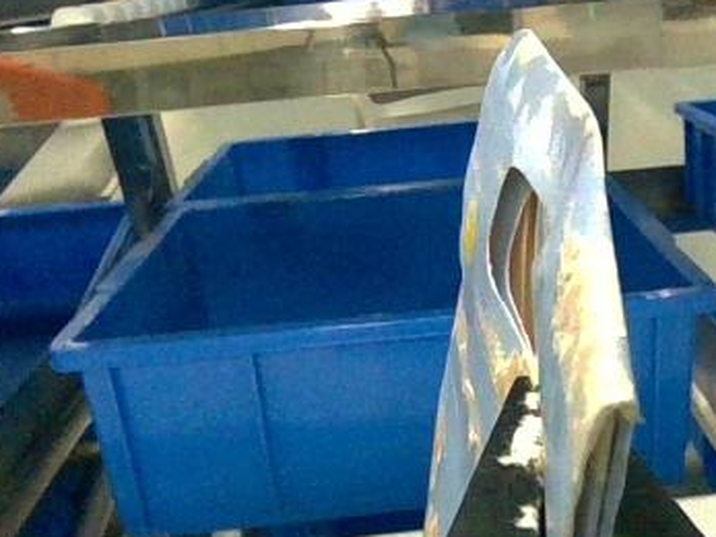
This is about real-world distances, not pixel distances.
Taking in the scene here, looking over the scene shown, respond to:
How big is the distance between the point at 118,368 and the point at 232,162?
2.009ft

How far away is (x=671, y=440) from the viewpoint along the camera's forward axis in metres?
0.609

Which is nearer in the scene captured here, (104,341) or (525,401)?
(525,401)

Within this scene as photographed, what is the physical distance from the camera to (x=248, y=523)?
64.6 centimetres

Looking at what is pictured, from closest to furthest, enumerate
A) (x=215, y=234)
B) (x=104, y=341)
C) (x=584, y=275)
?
(x=584, y=275) < (x=104, y=341) < (x=215, y=234)

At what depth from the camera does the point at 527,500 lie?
2.92 inches

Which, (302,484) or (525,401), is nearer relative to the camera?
(525,401)

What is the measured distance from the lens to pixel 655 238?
0.664 m

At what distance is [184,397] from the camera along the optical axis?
1.993 feet

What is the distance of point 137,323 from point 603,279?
2.234ft

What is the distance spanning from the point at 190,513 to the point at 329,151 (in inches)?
25.18

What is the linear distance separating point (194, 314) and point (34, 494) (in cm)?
21.6

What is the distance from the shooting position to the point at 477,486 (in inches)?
3.01

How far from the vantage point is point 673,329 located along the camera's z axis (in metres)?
0.574

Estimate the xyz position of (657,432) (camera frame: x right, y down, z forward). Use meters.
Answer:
(0.222, 0.122, 0.605)

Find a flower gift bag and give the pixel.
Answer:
[541,244]

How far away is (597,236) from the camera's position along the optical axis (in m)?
0.079

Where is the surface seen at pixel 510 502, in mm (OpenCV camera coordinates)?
(14, 21, 74)
